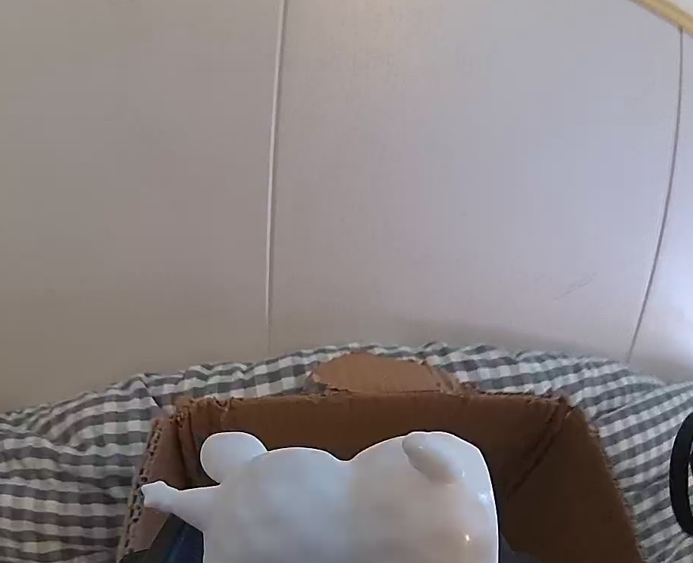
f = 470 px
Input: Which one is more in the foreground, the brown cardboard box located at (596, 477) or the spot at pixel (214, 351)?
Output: the brown cardboard box located at (596, 477)
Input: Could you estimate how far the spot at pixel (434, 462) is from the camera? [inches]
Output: 2.9 in
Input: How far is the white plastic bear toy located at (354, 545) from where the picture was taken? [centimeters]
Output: 7.1 cm
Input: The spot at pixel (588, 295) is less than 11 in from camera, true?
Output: no
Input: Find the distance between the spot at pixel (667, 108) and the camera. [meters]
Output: 0.378 m
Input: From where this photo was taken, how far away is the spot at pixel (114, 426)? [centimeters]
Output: 30.4 cm
